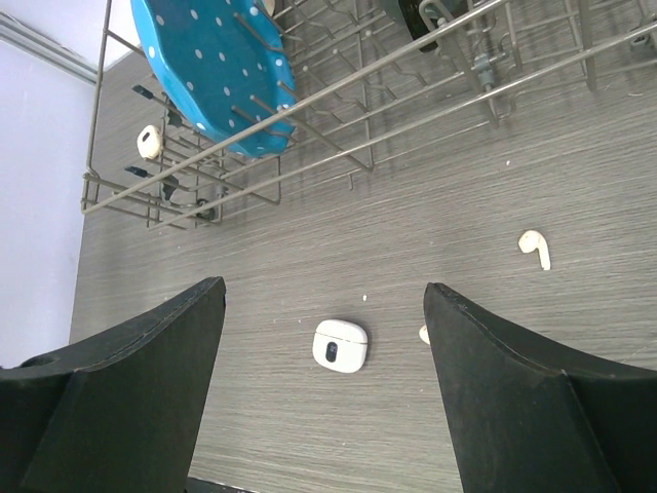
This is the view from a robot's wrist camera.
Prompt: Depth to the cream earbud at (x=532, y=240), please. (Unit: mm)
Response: Approximately 302 mm.

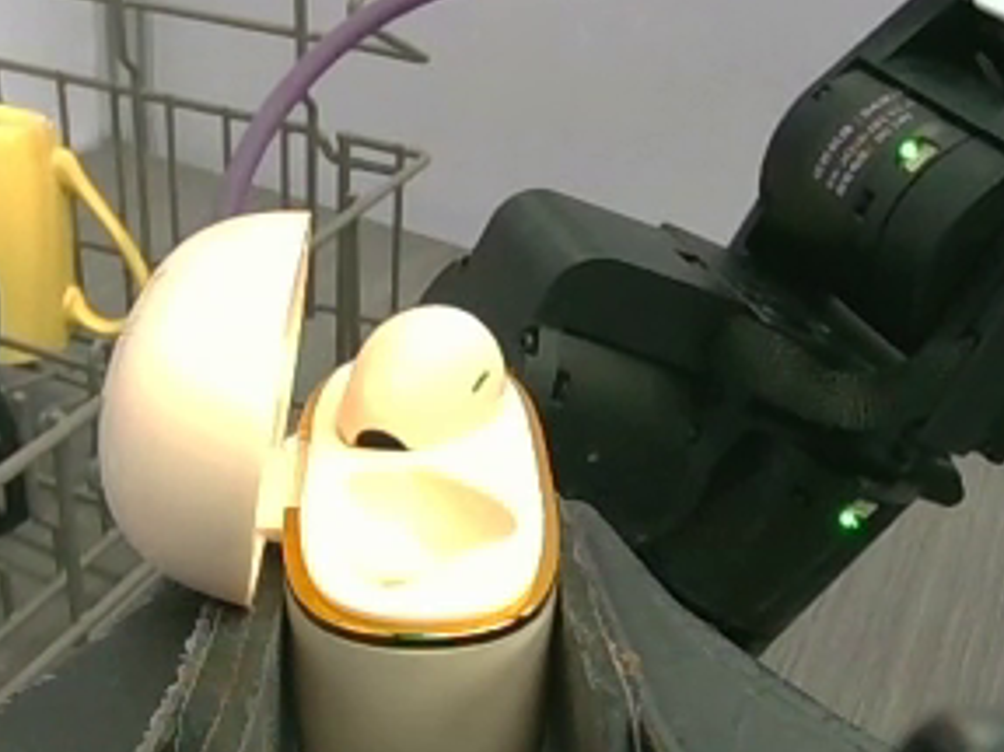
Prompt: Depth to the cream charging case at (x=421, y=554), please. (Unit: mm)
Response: Approximately 108 mm.

